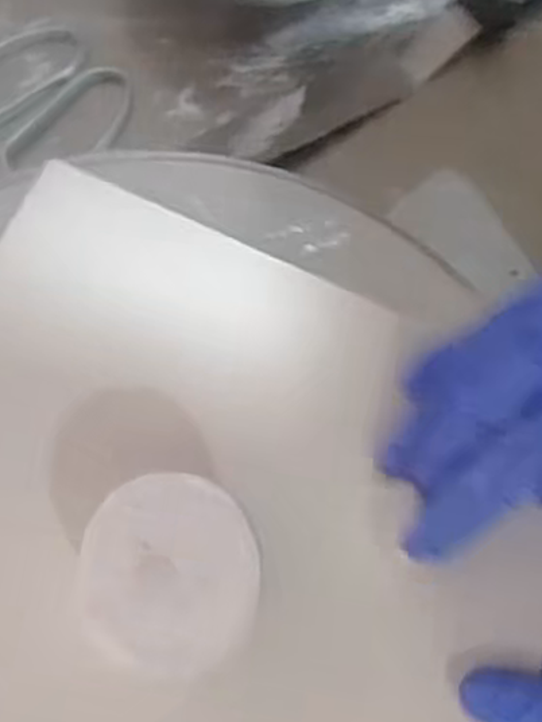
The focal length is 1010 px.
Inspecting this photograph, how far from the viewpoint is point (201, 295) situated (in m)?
0.348

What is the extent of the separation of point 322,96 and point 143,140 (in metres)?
0.099

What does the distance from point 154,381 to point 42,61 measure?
0.266m

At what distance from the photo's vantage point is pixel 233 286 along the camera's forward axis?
350mm

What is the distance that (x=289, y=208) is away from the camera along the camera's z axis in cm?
37.0

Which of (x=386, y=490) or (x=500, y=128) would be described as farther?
(x=500, y=128)

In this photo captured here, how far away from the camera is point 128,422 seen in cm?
33.1

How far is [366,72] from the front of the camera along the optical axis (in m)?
0.536

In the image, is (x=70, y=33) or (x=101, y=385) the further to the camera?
(x=70, y=33)

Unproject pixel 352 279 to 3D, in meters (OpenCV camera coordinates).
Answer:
(0.028, -0.029, 0.357)

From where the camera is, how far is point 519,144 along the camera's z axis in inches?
21.51

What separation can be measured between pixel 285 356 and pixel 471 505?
7.6 centimetres

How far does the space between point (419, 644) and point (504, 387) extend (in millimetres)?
82

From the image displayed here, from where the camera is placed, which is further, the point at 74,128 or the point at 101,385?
the point at 74,128

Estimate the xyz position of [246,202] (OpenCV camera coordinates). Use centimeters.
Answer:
(-0.9, -5.9, 36.8)

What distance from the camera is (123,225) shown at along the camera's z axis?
0.350 m

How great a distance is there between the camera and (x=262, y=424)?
1.101 feet

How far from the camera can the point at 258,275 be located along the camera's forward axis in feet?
1.155

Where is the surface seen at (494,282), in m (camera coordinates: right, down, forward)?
(0.109, -0.041, 0.507)

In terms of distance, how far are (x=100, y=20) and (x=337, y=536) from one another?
33.9cm

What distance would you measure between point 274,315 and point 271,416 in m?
0.035
